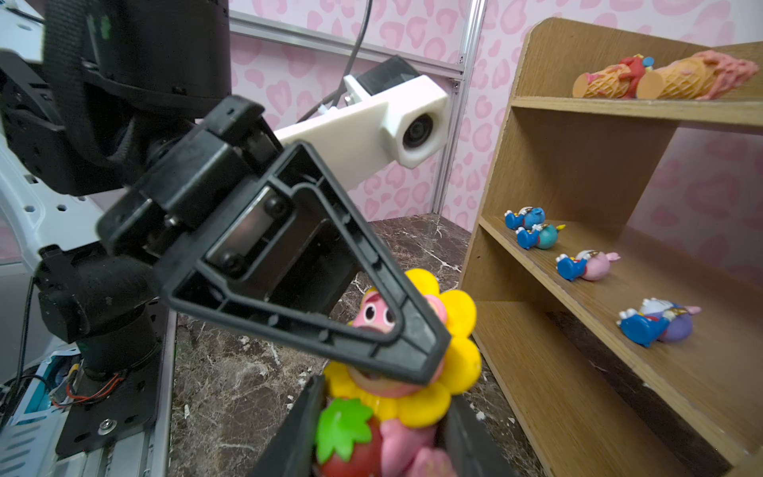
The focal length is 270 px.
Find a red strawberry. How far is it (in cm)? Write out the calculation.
Location: (350, 450)
Endpoints: (316, 438), (381, 438)
Apparent size = 381 - 316 = 65 px
Real size: about 1.7 cm
Depth = focal length * real size / apparent size = 270 * 1.7 / 65 = 7.1 cm
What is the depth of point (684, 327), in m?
0.189
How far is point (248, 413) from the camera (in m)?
0.295
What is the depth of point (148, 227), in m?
0.084
